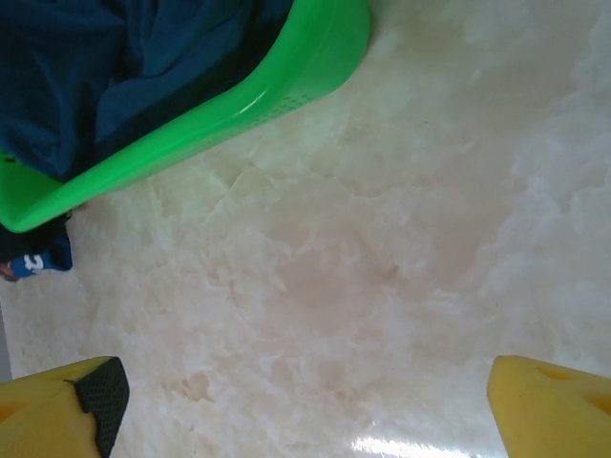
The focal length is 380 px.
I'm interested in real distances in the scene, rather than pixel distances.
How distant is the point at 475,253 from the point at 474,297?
2.3cm

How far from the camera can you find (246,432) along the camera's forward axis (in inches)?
11.82

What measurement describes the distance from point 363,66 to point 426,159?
0.223 ft

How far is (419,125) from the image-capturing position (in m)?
0.202

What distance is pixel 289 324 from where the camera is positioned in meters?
0.266

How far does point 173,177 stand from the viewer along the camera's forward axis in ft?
1.082

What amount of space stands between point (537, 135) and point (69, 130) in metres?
0.329

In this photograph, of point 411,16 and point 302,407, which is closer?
point 411,16

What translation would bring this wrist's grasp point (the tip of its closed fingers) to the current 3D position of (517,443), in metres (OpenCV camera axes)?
(0.047, 0.011, -0.011)

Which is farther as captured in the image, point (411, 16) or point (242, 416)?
point (242, 416)

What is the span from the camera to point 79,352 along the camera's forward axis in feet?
1.543

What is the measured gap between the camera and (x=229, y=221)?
293 mm

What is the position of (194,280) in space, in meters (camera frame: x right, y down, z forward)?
(-0.096, 0.041, 0.324)

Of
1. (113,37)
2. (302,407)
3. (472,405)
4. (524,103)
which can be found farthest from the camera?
(113,37)

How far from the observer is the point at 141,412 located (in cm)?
39.3

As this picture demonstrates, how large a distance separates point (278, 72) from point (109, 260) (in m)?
0.352

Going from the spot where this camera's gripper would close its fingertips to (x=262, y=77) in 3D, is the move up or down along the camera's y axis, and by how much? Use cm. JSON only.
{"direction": "up", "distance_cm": 9.3}

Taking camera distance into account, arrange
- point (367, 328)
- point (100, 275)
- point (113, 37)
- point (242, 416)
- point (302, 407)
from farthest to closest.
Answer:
1. point (100, 275)
2. point (113, 37)
3. point (242, 416)
4. point (302, 407)
5. point (367, 328)

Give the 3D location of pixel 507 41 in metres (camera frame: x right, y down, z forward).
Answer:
(0.095, -0.090, 0.175)

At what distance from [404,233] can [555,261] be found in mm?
73

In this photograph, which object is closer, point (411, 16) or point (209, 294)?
point (411, 16)

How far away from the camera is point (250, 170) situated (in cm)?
27.6

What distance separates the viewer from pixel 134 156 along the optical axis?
193mm

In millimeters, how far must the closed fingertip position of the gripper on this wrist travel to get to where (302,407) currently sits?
194

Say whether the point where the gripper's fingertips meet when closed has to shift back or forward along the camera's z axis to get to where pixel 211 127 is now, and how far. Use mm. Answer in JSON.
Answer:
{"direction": "forward", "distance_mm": 64}

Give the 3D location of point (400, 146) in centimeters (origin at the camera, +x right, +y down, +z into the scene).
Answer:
(5.3, -4.8, 20.9)

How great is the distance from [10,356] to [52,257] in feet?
1.093
